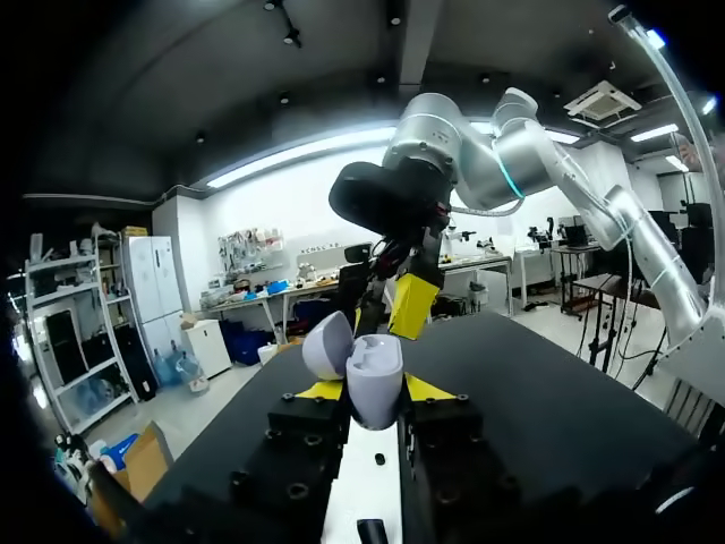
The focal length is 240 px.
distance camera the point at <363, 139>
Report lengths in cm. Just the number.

258.7

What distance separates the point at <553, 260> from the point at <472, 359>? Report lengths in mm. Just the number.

3629

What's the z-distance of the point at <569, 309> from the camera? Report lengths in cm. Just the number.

209.2

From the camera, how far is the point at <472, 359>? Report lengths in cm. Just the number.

43.6

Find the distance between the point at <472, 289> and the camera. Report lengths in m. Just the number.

2.886

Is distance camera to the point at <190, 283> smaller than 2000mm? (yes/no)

no

